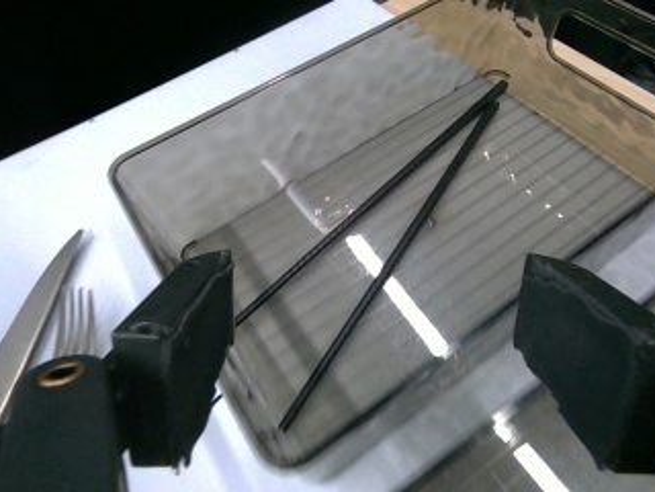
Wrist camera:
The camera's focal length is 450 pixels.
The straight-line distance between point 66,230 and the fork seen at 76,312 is 6.5 centimetres.
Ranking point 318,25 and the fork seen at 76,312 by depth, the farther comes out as point 318,25.
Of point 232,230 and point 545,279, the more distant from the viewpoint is point 232,230.
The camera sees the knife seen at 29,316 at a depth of 24.7 centimetres.
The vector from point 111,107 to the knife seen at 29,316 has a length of 20.1 centimetres.
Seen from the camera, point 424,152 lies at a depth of 27.8 centimetres.
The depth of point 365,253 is 24.9 centimetres.
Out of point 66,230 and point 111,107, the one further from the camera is point 111,107.
